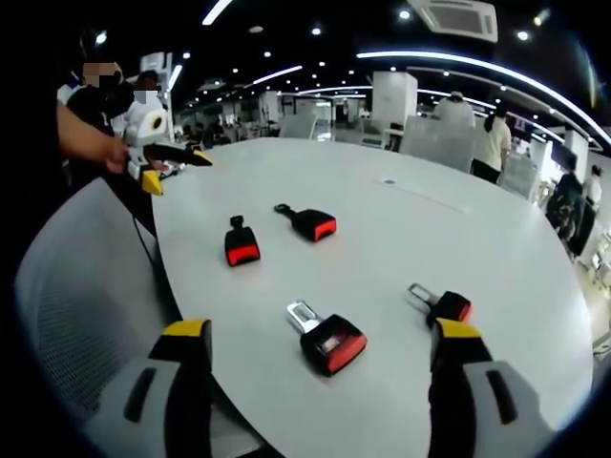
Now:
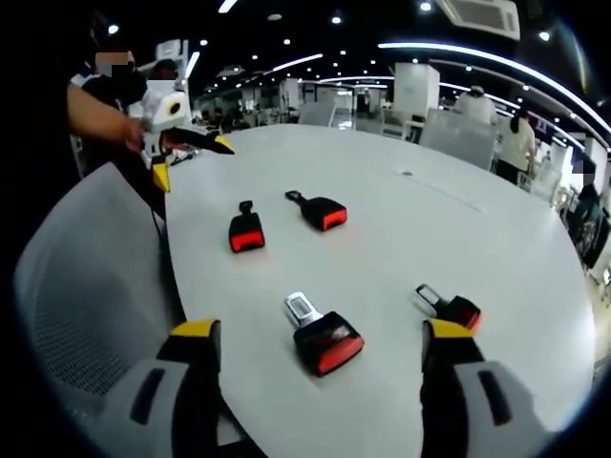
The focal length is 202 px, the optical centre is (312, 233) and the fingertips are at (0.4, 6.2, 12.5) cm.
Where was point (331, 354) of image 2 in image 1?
[339, 353]
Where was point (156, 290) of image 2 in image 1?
[154, 307]
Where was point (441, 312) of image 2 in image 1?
[435, 308]
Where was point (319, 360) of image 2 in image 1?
[328, 359]
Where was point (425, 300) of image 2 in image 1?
[418, 298]
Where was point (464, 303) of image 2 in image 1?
[455, 298]
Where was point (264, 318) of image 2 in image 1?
[268, 326]
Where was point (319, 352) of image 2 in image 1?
[328, 352]
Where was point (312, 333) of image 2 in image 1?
[318, 336]
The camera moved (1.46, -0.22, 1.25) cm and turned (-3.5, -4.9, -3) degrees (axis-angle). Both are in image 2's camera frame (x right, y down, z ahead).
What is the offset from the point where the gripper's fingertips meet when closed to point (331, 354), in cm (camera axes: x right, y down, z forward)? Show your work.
Same point in image 1: (339, 353)
Lens distortion: significant, but it mostly cancels in the depth
Corrected for the turn = (339, 353) rotated by (3.5, 4.9, 3) degrees = (350, 340)
Parallax in x = 350 - 331 = 19 px
Pixels from centre = 350 - 312 = 38 px
Depth = (focal length * move right - pixels from centre * move ahead) / parallax = (202 * 1.46 - 38 * 1.25) / 19 = (294.92 - 47.5) / 19 = 247.42 / 19 = 13.0 cm
Right of the camera ~ 1.5 cm
Down from the camera ~ 8.9 cm
From the fingertips = (right, down, depth) - fingertips = (1.5, 8.9, 13.0) - (0.4, 6.2, 12.5) = (1.1, 2.7, 0.5) cm
Between the fingers? no
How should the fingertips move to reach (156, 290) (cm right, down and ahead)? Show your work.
Same point in image 1: (154, 307)
Lens distortion: too large to triangulate
Depth by eye ~ 20.3 cm
Right of the camera ~ -20.9 cm
Down from the camera ~ 7.7 cm
From the fingertips = (right, down, depth) - fingertips = (-20.9, 7.7, 20.3) - (0.4, 6.2, 12.5) = (-21.3, 1.5, 7.8) cm
Between the fingers? no
